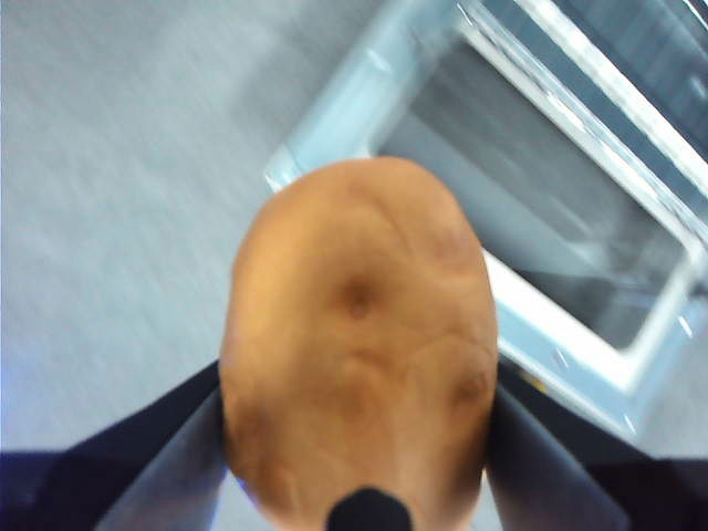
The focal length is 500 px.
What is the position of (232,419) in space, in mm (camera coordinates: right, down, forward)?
(-24, 29, 94)

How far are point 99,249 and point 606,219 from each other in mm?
327

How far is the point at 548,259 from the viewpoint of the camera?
0.347 meters

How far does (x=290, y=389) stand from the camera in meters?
0.085

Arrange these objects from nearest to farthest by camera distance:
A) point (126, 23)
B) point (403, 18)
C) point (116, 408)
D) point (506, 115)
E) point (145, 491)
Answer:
point (145, 491)
point (126, 23)
point (116, 408)
point (403, 18)
point (506, 115)

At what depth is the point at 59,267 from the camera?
261mm

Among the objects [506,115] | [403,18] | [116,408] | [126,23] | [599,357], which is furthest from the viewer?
[599,357]

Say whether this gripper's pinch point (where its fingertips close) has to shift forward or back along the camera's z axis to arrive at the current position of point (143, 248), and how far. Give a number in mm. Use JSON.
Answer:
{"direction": "forward", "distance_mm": 138}

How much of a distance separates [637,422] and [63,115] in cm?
43.6

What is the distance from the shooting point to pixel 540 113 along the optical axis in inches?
13.03

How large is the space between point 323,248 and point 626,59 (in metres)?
0.277

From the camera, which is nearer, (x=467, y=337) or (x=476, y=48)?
(x=467, y=337)

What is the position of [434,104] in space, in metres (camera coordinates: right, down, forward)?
(0.044, -0.099, 0.310)

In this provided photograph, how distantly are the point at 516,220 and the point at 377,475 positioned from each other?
281 mm

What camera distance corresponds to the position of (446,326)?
8.7 cm

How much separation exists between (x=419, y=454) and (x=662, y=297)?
0.367 metres

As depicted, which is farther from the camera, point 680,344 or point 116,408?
point 680,344

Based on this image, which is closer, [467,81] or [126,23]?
[126,23]

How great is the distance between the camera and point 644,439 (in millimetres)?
393

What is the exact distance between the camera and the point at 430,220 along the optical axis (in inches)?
3.52

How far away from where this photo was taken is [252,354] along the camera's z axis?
8.8cm

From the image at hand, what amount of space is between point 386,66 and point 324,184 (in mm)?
232

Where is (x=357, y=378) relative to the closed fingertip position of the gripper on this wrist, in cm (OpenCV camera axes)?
(-0.1, -0.7, -5.1)

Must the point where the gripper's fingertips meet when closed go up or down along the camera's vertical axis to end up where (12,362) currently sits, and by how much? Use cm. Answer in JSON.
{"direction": "down", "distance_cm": 2.5}

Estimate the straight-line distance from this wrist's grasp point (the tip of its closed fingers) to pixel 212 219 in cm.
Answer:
17.7

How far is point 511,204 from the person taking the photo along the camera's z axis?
1.095 feet

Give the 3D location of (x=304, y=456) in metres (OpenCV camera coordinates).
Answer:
(-0.010, 0.032, 0.084)
